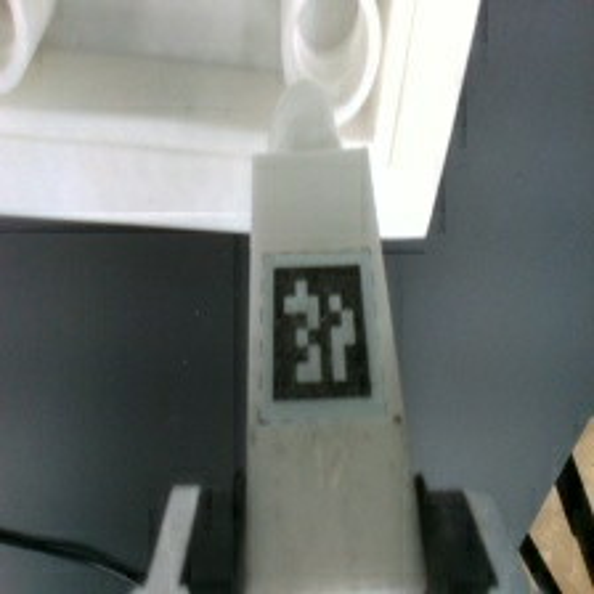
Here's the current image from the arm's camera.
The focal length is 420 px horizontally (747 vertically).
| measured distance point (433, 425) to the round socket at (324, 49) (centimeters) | 17.6 |
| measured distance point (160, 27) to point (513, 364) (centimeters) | 22.4 |
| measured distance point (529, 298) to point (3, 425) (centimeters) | 32.1 |
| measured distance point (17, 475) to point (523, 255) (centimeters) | 32.9 |
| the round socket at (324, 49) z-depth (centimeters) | 16.6 |
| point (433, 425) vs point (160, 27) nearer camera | point (160, 27) |
